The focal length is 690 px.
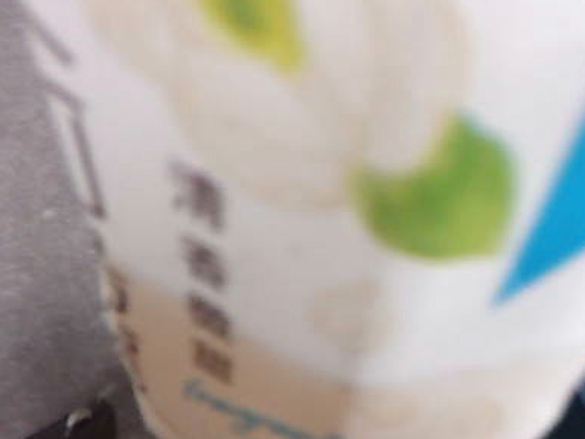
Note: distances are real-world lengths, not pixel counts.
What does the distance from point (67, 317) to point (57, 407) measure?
0.03 meters

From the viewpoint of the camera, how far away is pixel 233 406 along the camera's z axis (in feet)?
0.23

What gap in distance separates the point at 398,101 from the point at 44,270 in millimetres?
197

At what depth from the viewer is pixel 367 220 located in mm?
43

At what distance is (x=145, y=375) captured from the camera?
0.08 meters

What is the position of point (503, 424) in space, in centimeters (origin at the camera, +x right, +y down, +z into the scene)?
(2.1, 2.1, 6.8)

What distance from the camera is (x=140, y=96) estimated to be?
0.04 metres

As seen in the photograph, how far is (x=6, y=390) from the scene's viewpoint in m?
0.19

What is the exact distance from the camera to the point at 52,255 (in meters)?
0.22

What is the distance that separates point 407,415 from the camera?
62 millimetres

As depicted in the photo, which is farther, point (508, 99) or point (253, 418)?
point (253, 418)

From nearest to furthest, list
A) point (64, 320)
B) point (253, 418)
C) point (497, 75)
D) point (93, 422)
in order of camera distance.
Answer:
point (497, 75), point (253, 418), point (93, 422), point (64, 320)

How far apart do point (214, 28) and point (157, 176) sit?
14 millimetres

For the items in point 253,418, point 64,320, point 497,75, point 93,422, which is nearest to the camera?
point 497,75

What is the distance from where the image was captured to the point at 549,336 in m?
0.06

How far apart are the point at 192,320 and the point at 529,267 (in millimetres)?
30

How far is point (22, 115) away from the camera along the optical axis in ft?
0.85

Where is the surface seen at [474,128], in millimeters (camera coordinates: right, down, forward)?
(10, -5, 38)

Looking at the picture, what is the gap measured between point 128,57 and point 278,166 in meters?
0.01

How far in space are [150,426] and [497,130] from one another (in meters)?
0.07

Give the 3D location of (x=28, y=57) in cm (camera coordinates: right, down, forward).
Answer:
(-9.8, -6.1, 27.8)

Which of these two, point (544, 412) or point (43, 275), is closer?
point (544, 412)

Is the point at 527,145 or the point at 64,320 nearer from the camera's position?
the point at 527,145
